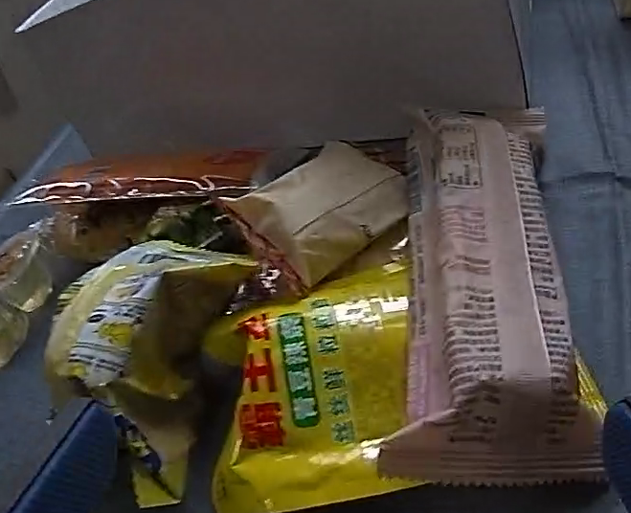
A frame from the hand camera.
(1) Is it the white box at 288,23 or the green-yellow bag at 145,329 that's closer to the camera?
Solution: The closer one is the green-yellow bag.
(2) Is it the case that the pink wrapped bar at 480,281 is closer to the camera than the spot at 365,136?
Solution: yes
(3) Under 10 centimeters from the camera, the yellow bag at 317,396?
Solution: no
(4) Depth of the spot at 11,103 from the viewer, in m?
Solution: It's about 0.742 meters away.
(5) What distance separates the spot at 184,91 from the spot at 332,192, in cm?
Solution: I'd say 13.9 centimeters.
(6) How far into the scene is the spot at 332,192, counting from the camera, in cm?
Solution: Estimated at 22.2 centimeters.
